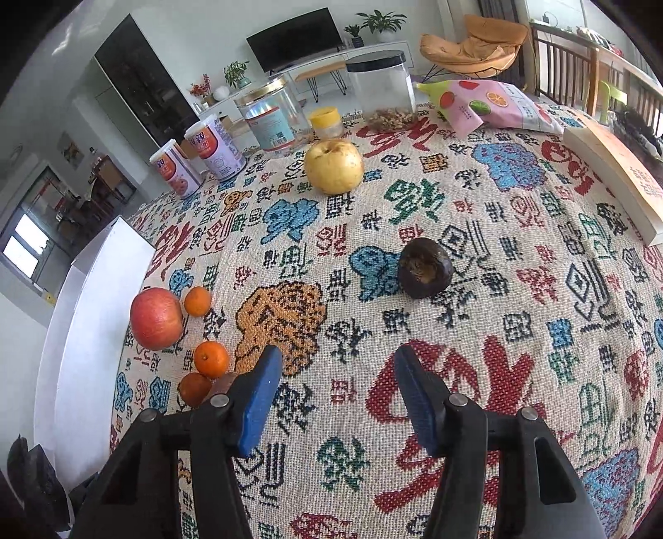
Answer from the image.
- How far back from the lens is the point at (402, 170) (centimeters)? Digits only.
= 25.6
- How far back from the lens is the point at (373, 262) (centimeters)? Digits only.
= 20.7
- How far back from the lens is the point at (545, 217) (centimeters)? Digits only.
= 16.9
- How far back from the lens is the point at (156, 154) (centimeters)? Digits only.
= 34.4
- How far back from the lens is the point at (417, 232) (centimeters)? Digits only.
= 20.8
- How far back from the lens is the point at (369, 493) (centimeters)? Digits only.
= 12.0
